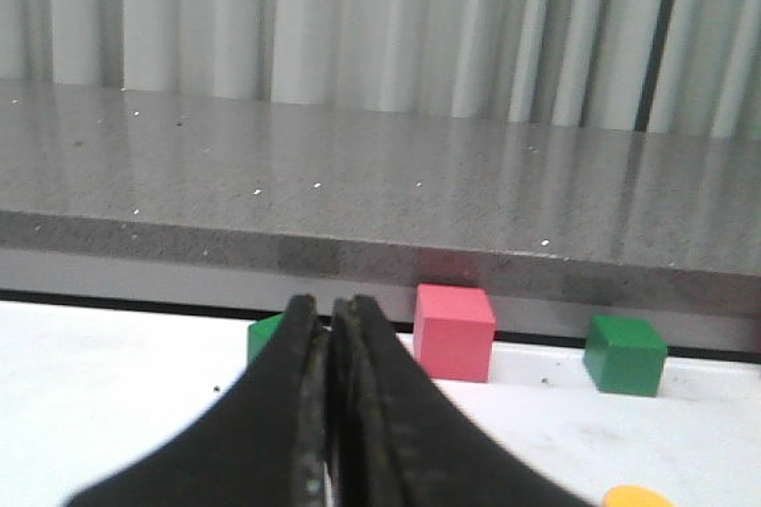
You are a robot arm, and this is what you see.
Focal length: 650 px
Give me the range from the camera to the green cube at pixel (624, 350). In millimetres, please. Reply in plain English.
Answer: In camera coordinates, the green cube at pixel (624, 350) has a depth of 543 millimetres.
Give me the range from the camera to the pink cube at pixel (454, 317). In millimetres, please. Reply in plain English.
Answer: In camera coordinates, the pink cube at pixel (454, 317) has a depth of 542 millimetres.
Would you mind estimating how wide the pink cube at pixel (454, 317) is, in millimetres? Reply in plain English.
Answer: To grasp the pink cube at pixel (454, 317), the gripper must open about 66 millimetres.
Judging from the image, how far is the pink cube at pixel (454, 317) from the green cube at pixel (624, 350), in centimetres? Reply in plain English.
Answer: The direct distance between the pink cube at pixel (454, 317) and the green cube at pixel (624, 350) works out to 14.4 centimetres.
